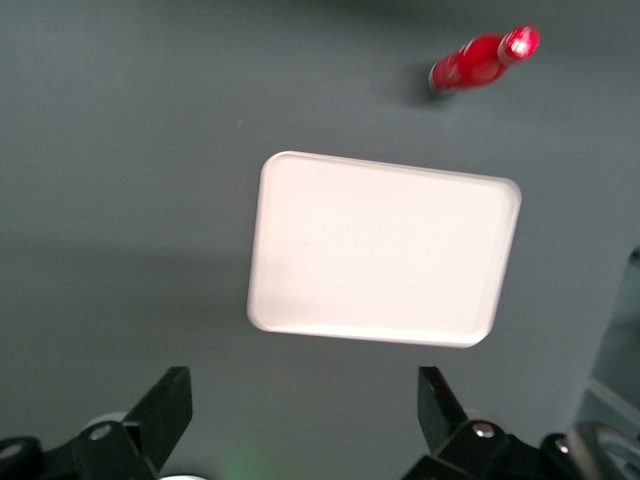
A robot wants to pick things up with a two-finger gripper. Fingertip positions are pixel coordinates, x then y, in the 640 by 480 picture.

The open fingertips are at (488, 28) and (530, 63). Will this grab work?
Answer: Yes

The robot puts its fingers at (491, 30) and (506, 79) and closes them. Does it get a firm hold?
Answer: Yes

